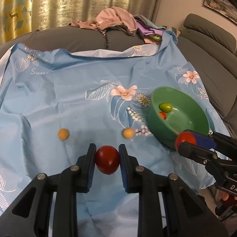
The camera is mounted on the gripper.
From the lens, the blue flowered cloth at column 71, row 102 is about 0.286 m away.
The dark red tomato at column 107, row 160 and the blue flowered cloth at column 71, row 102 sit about 0.236 m from each other.
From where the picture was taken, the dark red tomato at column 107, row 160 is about 0.101 m away.
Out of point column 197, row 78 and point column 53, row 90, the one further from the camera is point column 197, row 78.
